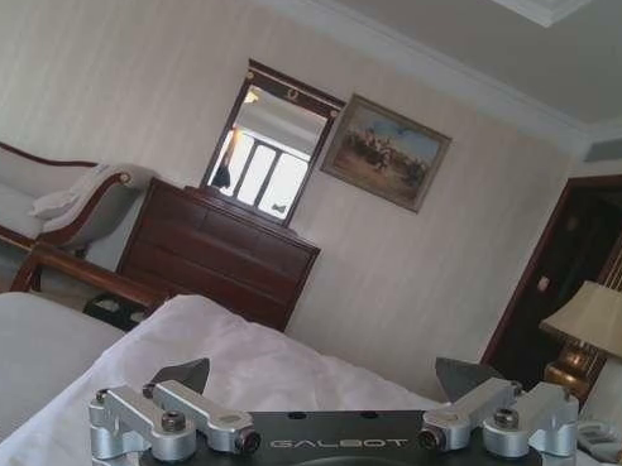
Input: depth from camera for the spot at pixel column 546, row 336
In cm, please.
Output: About 362.6 centimeters
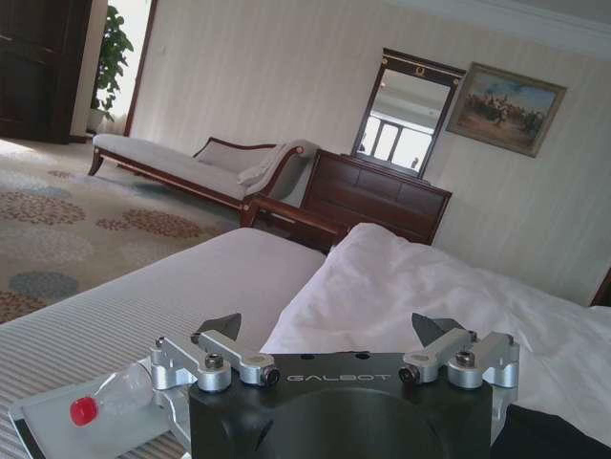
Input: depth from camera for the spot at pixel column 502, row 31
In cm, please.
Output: About 317.1 centimeters
